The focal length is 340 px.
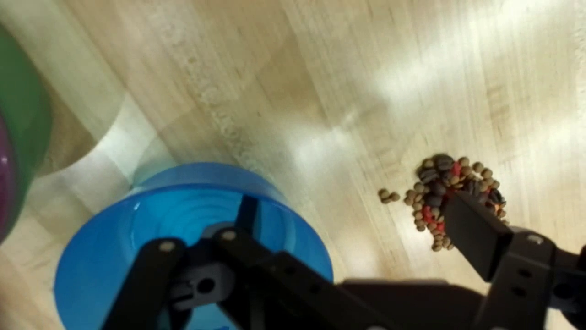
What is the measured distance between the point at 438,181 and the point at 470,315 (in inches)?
4.74

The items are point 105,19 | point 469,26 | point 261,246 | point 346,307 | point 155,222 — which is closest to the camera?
point 346,307

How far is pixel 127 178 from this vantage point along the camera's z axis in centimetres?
17.2

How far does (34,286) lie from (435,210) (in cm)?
23.7

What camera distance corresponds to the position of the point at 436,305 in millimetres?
87

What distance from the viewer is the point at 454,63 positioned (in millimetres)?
170

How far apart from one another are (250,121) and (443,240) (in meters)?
0.148

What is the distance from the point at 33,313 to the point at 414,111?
0.249 metres

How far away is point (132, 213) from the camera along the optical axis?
0.181 metres

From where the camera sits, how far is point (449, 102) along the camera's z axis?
179 millimetres

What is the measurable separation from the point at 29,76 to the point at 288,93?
0.109m

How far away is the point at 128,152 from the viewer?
166 millimetres

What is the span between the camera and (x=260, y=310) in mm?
95

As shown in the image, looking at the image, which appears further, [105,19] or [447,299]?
[105,19]

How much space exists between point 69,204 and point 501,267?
0.190 meters

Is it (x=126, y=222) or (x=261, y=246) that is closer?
(x=261, y=246)

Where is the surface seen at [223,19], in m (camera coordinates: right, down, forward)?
(-0.030, -0.064, 0.146)

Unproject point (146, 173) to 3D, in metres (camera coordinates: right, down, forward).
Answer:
(-0.075, 0.004, 0.172)

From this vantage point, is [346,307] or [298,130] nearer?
[346,307]

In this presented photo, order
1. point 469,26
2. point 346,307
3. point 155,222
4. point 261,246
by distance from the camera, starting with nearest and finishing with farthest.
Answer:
point 346,307
point 261,246
point 469,26
point 155,222

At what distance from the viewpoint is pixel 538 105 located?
0.613 feet

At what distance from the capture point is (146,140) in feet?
0.539

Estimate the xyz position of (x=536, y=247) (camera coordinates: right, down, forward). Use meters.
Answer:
(0.080, 0.027, 0.110)
